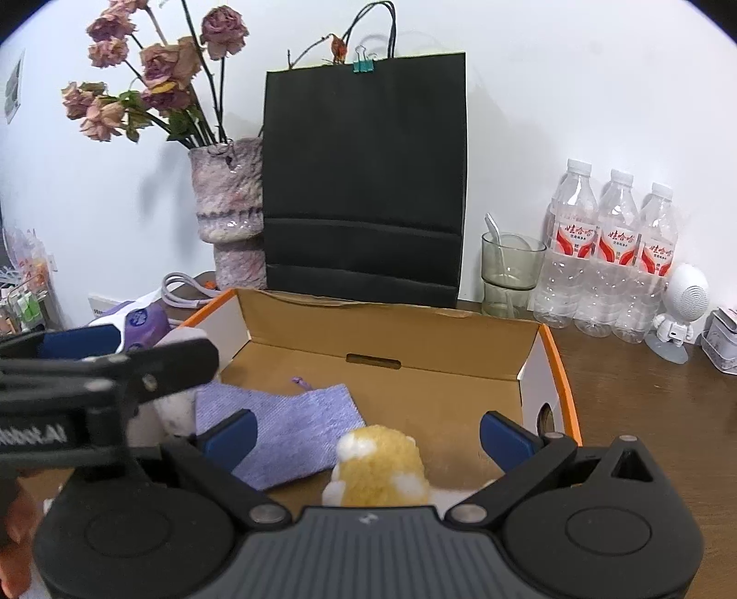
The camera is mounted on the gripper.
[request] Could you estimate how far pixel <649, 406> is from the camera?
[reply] 27.5 cm, roughly.
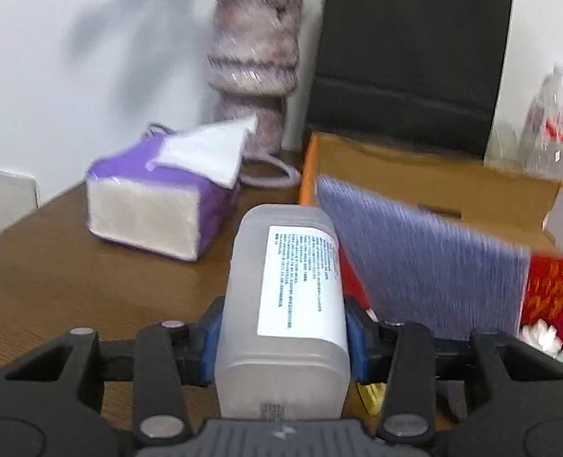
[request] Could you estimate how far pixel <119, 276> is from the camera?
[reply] 29.3 cm, roughly.
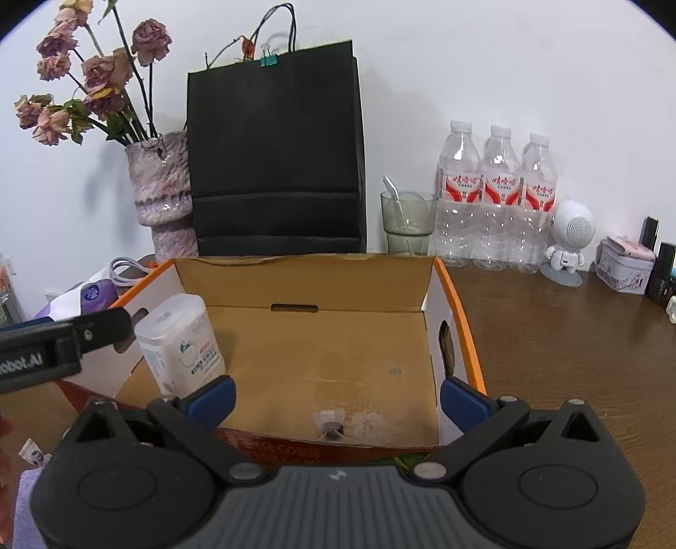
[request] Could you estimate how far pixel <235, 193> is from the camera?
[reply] 40.6 cm, roughly.
